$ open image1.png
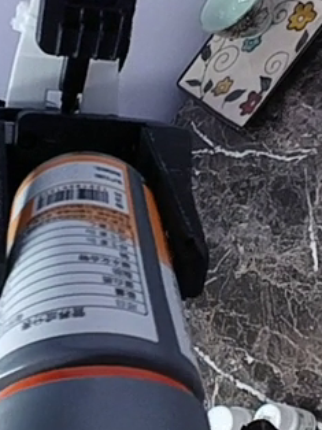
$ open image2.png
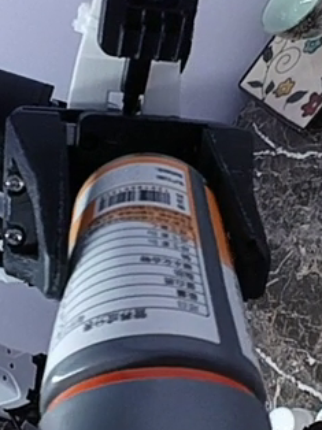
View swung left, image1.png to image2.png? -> yes
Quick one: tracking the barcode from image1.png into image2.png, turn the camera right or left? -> right
